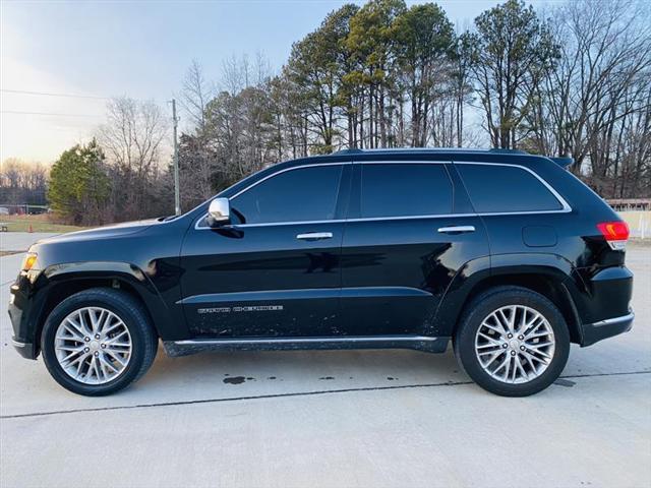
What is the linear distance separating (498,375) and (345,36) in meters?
33.4

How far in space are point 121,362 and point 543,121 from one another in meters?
38.6

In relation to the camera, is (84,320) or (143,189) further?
(143,189)

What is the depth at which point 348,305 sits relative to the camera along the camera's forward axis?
328 centimetres

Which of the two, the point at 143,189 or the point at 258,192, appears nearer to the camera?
the point at 258,192

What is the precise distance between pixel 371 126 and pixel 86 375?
31.5m

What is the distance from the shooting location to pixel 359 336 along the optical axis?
3359mm

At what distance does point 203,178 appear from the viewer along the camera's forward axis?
33469 millimetres

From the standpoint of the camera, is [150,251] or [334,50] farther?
[334,50]

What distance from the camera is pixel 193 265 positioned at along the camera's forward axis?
10.7 ft

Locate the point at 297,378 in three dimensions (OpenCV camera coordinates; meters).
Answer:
(-0.24, 1.18, 3.65)

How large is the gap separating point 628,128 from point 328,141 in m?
24.3

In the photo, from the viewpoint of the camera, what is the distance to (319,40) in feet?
105

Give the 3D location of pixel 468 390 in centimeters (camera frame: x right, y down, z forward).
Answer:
(116, 120, 341)

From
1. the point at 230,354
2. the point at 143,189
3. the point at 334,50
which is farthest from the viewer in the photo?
the point at 143,189

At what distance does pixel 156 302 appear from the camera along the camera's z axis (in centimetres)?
328

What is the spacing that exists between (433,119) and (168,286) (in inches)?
1293

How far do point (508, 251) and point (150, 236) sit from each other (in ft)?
9.19

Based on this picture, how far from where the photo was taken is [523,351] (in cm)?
328

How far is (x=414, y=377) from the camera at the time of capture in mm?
3686

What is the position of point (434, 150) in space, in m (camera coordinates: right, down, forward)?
(0.93, -0.79, 3.56)

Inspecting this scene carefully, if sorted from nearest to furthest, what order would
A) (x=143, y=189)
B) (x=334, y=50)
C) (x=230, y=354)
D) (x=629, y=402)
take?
(x=629, y=402), (x=230, y=354), (x=334, y=50), (x=143, y=189)

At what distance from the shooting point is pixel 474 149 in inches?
140
